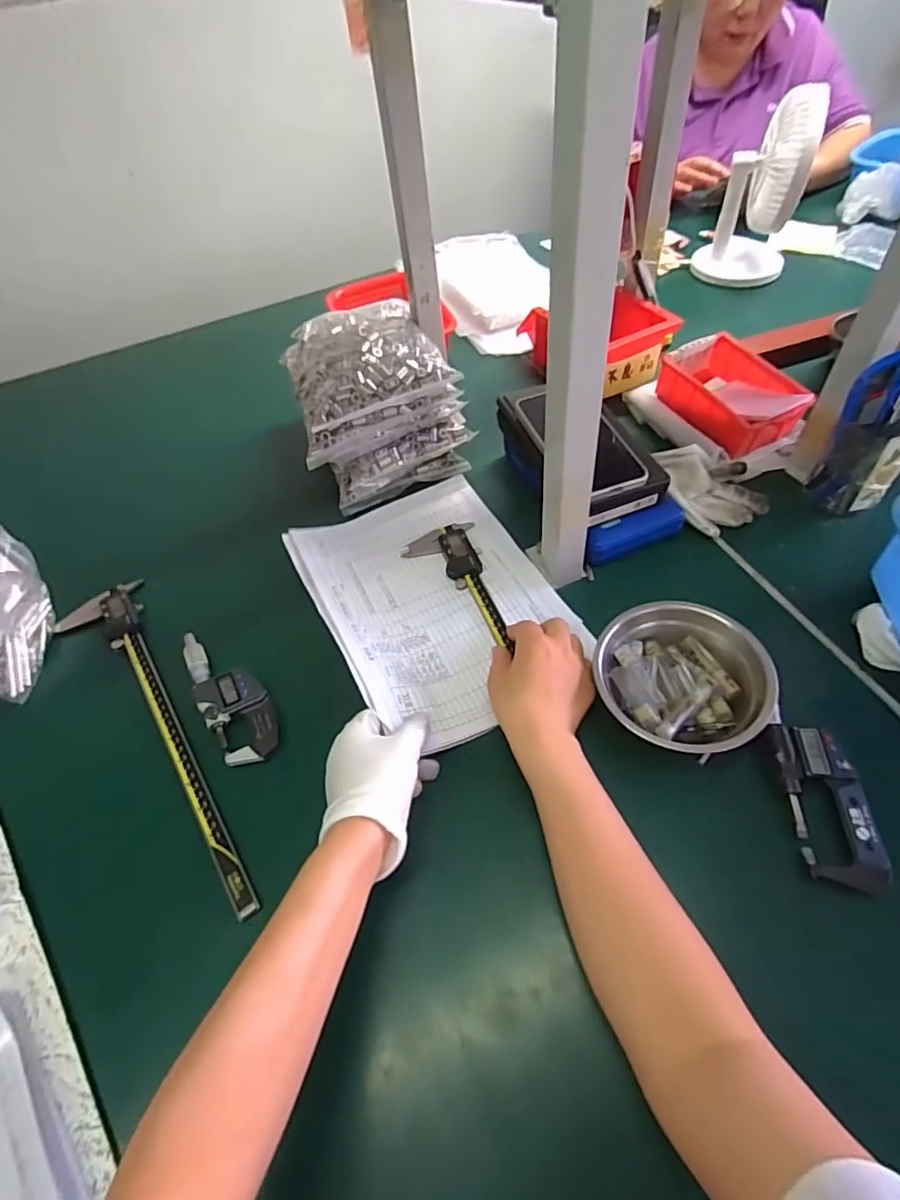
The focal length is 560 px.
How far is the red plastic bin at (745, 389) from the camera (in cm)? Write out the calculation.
Opposite edges: (677, 349), (787, 436)
Real size ≈ 16.4 cm
Apparent size = √((787 - 677)² + (436 - 349)²) = 140 px
Depth = focal length × real size / apparent size = 560 × 16.4 / 140 = 65.6 cm
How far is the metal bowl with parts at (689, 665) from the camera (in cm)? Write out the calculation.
Opposite edges: (593, 681), (778, 681)
Real size ≈ 14.9 cm
Apparent size = 778 - 593 = 185 px
Depth = focal length × real size / apparent size = 560 × 14.9 / 185 = 45.1 cm
